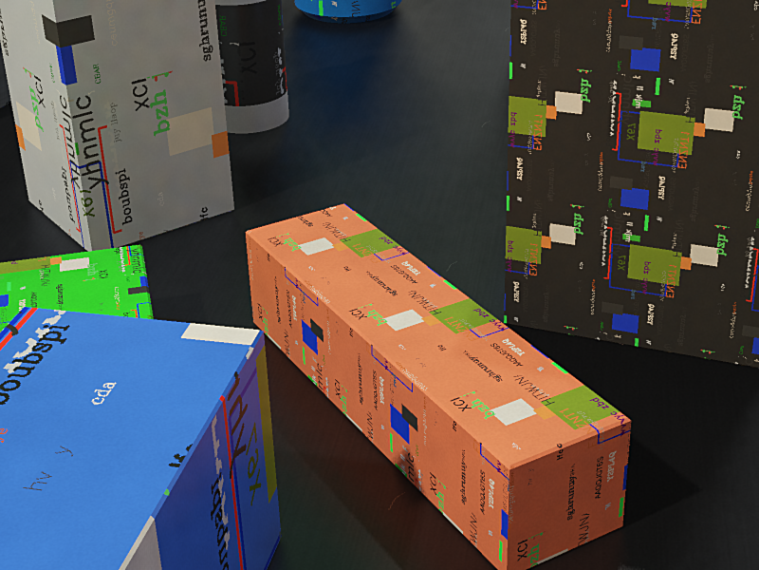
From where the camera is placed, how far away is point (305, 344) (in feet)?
1.508

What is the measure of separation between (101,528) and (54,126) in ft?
0.968

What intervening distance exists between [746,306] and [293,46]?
0.408 meters

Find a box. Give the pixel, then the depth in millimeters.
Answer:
[442, 388], 386 millimeters

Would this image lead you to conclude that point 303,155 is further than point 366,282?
Yes

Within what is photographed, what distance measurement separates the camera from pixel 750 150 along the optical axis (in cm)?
42.6

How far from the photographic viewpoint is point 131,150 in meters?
0.544

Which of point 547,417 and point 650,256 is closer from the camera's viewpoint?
point 547,417

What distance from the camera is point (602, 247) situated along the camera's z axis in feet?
1.520

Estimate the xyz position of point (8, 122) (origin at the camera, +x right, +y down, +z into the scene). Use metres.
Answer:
(-0.199, -0.087, 0.691)

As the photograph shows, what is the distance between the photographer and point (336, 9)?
2.657 feet

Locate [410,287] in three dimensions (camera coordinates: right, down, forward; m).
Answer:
(0.011, 0.001, 0.440)

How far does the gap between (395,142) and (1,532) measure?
400 millimetres

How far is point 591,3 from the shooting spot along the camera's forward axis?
1.386 ft

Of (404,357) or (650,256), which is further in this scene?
(650,256)

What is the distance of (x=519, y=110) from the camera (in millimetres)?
450

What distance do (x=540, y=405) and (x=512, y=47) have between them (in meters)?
0.132

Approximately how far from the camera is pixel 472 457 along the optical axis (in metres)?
0.369
